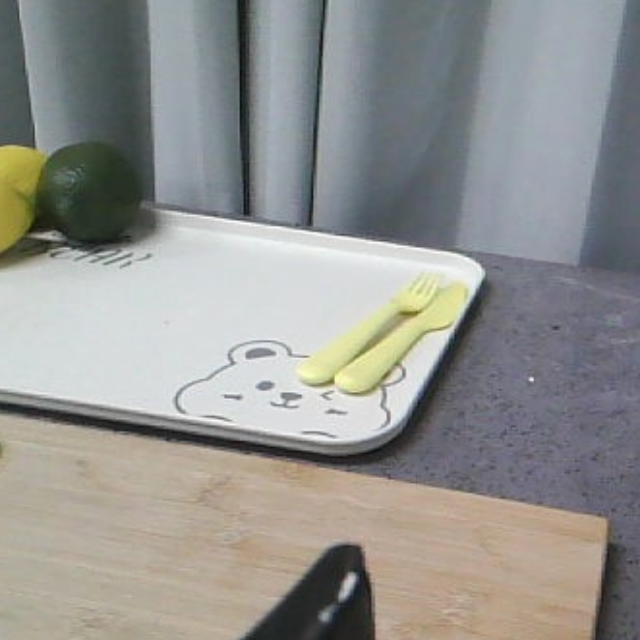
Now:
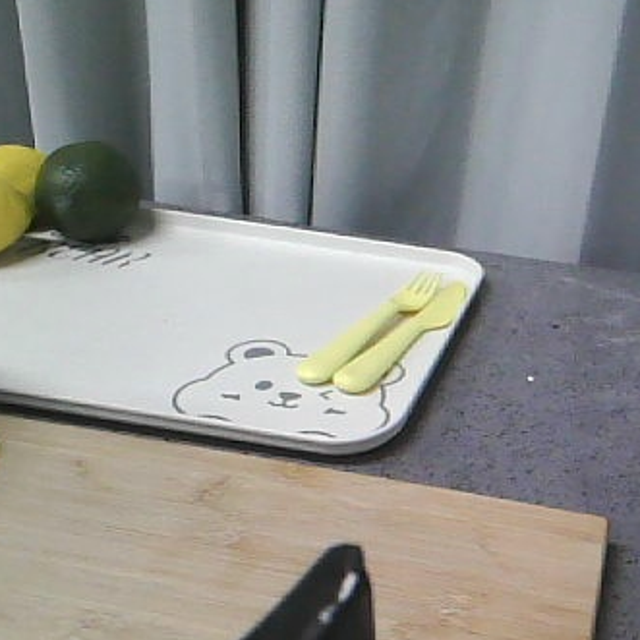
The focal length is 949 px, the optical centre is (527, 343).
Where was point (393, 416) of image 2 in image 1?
[394, 417]
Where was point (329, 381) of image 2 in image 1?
[330, 382]
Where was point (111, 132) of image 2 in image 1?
[112, 133]
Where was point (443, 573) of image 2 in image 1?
[445, 573]
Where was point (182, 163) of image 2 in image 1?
[183, 164]
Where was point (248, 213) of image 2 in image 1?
[249, 214]
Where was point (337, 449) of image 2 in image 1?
[338, 449]
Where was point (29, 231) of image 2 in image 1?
[31, 231]
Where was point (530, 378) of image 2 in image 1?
[531, 378]
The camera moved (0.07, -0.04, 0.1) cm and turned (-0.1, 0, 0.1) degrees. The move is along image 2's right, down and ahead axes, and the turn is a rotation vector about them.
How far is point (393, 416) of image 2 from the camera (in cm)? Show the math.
Match in image 1: (394, 417)
Lens distortion: small
With the camera's turn undone = (394, 417) rotated by (0.1, 0, -0.1) degrees = (394, 416)
Disparity in x = 394 - 393 = 1 px, too small to triangulate
Depth by eye: about 50.9 cm
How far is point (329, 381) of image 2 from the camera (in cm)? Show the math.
Match in image 1: (330, 382)
Lens distortion: small
With the camera's turn undone = (330, 382) rotated by (0.1, 0, -0.1) degrees = (330, 381)
Disparity in x = 330 - 329 = 1 px, too small to triangulate
Depth by eye: about 53.6 cm
